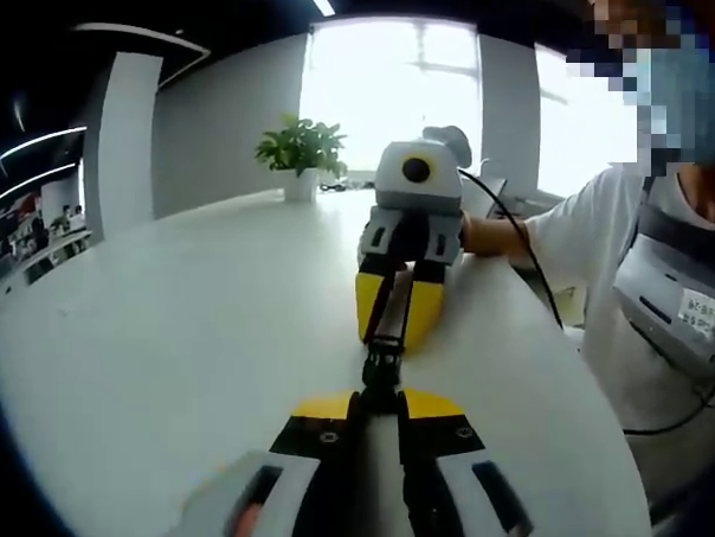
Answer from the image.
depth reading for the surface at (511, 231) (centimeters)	33.4
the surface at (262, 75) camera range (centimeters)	194.1
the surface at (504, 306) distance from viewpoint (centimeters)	20.4
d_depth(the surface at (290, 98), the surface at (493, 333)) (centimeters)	187.1
